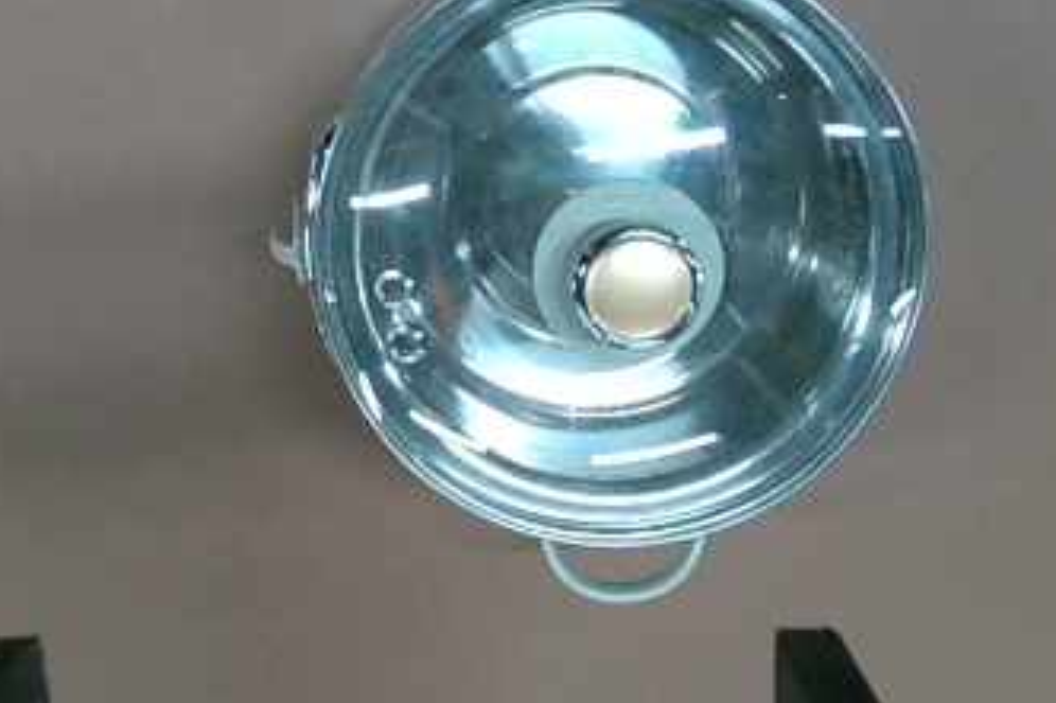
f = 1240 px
| the lidded pot located at (621, 271) observed depth | 43.0 centimetres. |
| the lidded pot located at (621, 271) est. width | 24.4 centimetres. |
